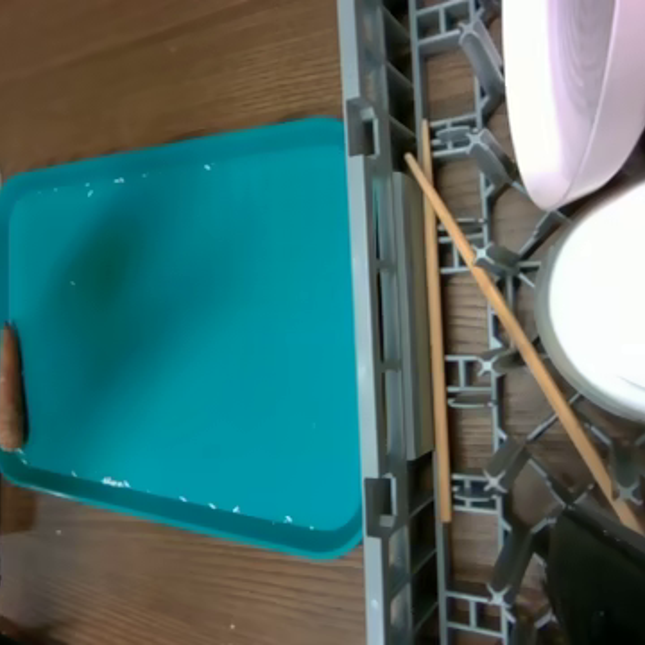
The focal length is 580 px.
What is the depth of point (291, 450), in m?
0.421
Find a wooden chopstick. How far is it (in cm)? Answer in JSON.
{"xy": [556, 400], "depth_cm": 29.5}
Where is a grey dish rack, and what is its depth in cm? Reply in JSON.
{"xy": [432, 606], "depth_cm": 34.0}
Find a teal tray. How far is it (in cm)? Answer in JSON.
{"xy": [171, 249], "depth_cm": 47.9}
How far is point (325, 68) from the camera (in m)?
0.411
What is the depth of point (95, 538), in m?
0.530
